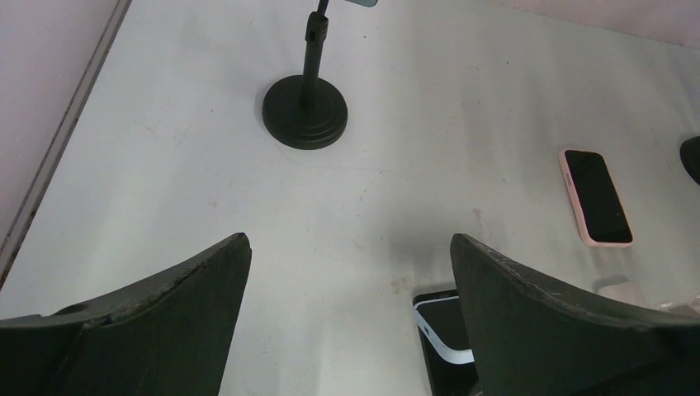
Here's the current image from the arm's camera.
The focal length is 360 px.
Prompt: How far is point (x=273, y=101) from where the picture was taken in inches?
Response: 18.0 inches

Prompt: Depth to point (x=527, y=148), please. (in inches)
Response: 20.9 inches

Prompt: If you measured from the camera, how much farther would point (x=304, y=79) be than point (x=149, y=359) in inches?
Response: 13.4 inches

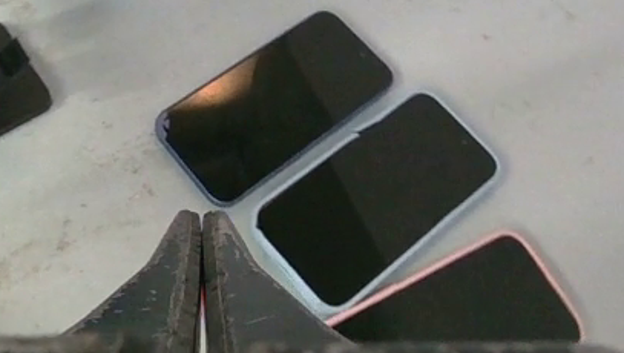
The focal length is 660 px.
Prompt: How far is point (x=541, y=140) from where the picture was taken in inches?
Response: 17.9 inches

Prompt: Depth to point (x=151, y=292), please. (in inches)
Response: 3.7 inches

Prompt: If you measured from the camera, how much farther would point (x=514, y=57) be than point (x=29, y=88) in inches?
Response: 4.2 inches

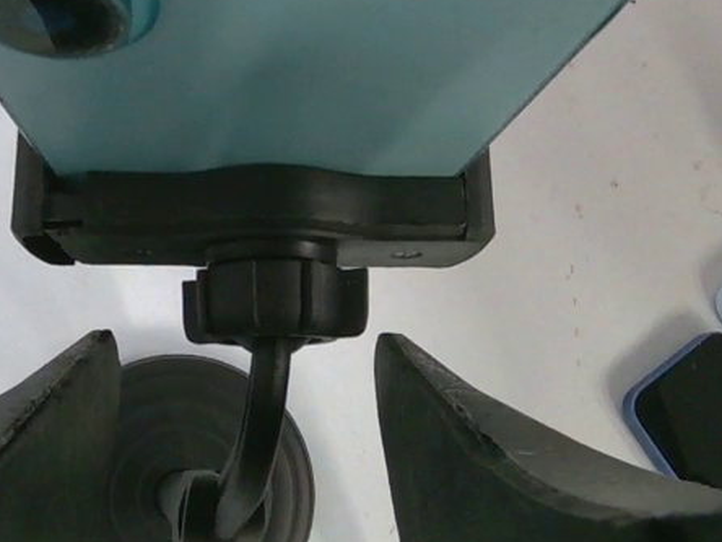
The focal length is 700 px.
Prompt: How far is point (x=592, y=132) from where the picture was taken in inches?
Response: 15.6 inches

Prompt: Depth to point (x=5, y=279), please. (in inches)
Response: 11.1 inches

